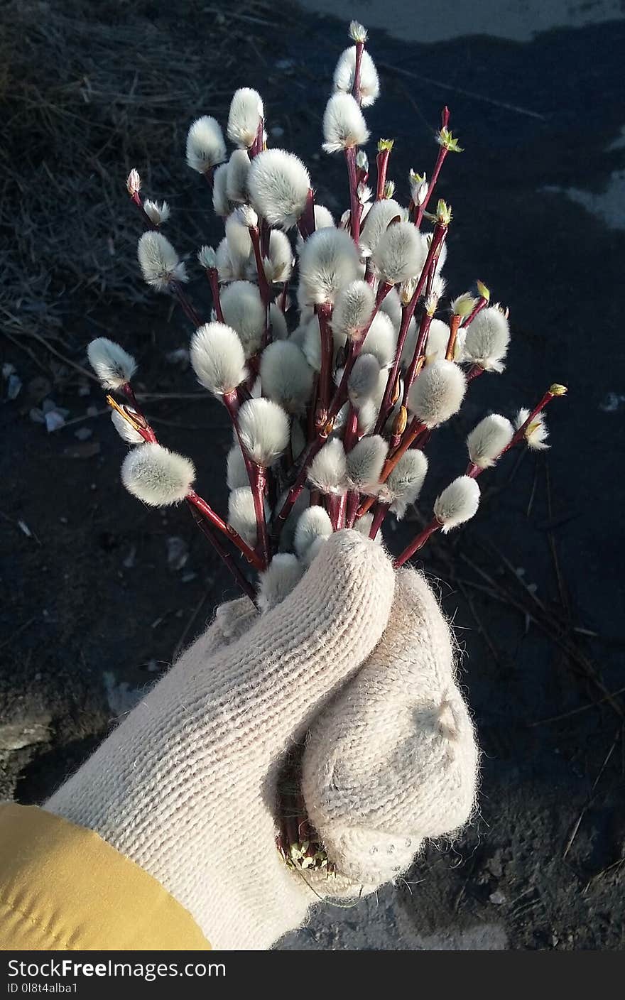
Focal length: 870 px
More than 0.07 meters wide: is that true of the white knitted mitten near <247, 735>? Answer: Yes.
check: width of the pussy willow bouquet near <317, 346> < 0.07 meters? Answer: No.
What's the distance from my viewpoint to the white knitted mitten near <247, 735> in m? Answer: 0.336 meters.
How wide do my fingers need to spread to hold the fuzzy white catkin near <279, 187> in m? Answer: 0.021 meters.
How far is the pussy willow branch near <406, 324> from where the picture was taken in m? Answer: 0.319 meters.
